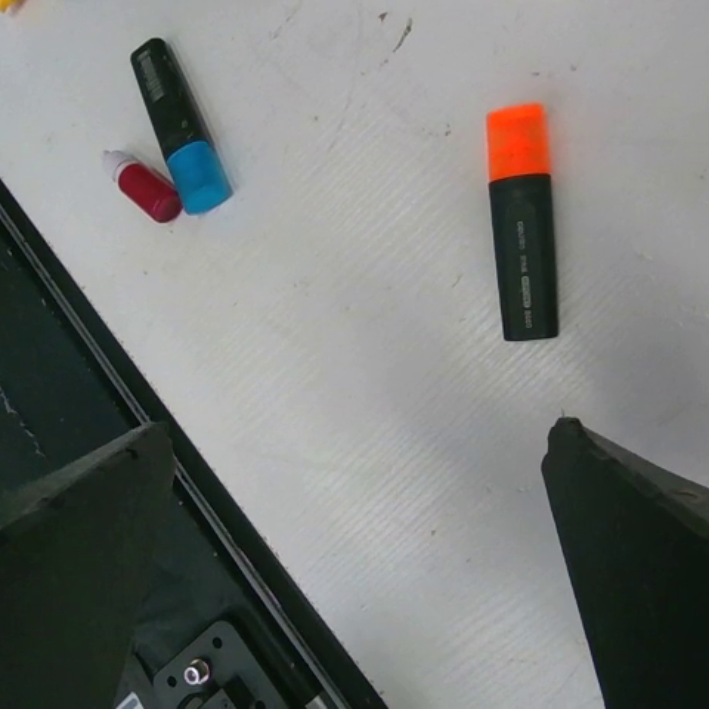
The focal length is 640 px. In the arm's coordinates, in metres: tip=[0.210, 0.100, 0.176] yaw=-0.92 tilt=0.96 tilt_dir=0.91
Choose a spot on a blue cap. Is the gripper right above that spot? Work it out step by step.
Blue cap: pixel (194, 166)
Spot straight below the gripper: (482, 406)
Offset right in the picture ≈ -0.151 m
Offset up in the picture ≈ 0.129 m
Picture right, in the arm's axes = (cos(yaw), sin(yaw)) = (cos(-0.92), sin(-0.92)) = (0.606, -0.796)
Picture up, in the arm's axes = (-sin(yaw), cos(yaw)) = (0.796, 0.606)
Move = offset right * picture right + offset up * picture up = -0.151 * (0.606, -0.796) + 0.129 * (0.796, 0.606) = (0.011, 0.198) m
Target = tip + move = (0.210, 0.100) + (0.011, 0.198) = (0.221, 0.298) m
Length of the move = sqrt(0.011^2 + 0.198^2) = 0.198 m
Lined up (within 0.02 m)? 0.198 >= 0.02, so no
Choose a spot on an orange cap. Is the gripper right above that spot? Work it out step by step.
Orange cap: pixel (516, 124)
Spot straight below the gripper: (482, 406)
Offset right in the picture ≈ 0.019 m
Offset up in the picture ≈ 0.126 m
Picture right, in the arm's axes = (cos(yaw), sin(yaw)) = (cos(-0.92), sin(-0.92)) = (0.606, -0.796)
Picture up, in the arm's axes = (-sin(yaw), cos(yaw)) = (0.796, 0.606)
Move = offset right * picture right + offset up * picture up = 0.019 * (0.606, -0.796) + 0.126 * (0.796, 0.606) = (0.112, 0.061) m
Target = tip + move = (0.210, 0.100) + (0.112, 0.061) = (0.322, 0.161) m
Length of the move = sqrt(0.112^2 + 0.061^2) = 0.128 m
Lined up (within 0.02 m)? 0.128 >= 0.02, so no
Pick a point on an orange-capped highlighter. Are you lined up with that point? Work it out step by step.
Orange-capped highlighter: pixel (520, 180)
Spot straight below the gripper: (482, 406)
Offset right in the picture ≈ 0.021 m
Offset up in the picture ≈ 0.101 m
Picture right, in the arm's axes = (cos(yaw), sin(yaw)) = (cos(-0.92), sin(-0.92)) = (0.606, -0.796)
Picture up, in the arm's axes = (-sin(yaw), cos(yaw)) = (0.796, 0.606)
Move = offset right * picture right + offset up * picture up = 0.021 * (0.606, -0.796) + 0.101 * (0.796, 0.606) = (0.093, 0.044) m
Target = tip + move = (0.210, 0.100) + (0.093, 0.044) = (0.303, 0.144) m
Length of the move = sqrt(0.093^2 + 0.044^2) = 0.103 m
Lined up (within 0.02 m)? 0.103 >= 0.02, so no
